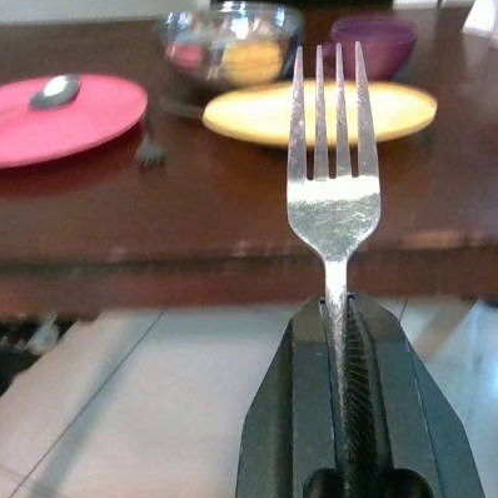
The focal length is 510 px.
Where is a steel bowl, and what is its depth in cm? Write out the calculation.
Pixel: (209, 56)
Edge pixels: (164, 55), (301, 33)
Apparent span = √((301 − 164)² + (55 − 33)²) = 139 px
Real span ≈ 15.0 cm
Distance from the camera = focal length × real span / apparent span = 510 × 15.0 / 139 = 55.0 cm
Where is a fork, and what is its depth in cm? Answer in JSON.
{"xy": [334, 210], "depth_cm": 12.3}
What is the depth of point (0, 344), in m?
1.061
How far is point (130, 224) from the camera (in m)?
0.388
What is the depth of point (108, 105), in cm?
55.7
